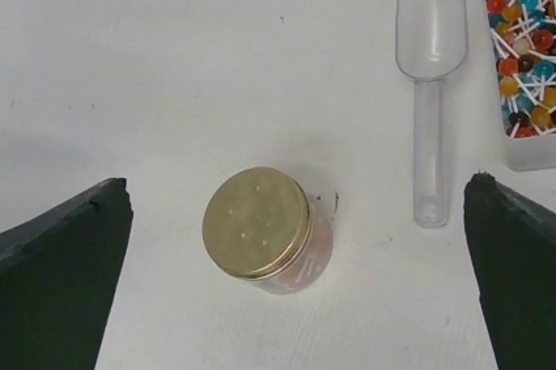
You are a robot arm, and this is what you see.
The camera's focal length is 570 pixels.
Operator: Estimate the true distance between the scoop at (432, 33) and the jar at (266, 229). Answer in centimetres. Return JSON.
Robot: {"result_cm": 23.9}
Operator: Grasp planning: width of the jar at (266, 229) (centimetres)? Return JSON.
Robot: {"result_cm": 7.9}
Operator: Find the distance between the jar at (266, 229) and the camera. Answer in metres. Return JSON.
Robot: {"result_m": 0.405}
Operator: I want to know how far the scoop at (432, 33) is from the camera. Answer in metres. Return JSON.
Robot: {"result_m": 0.513}
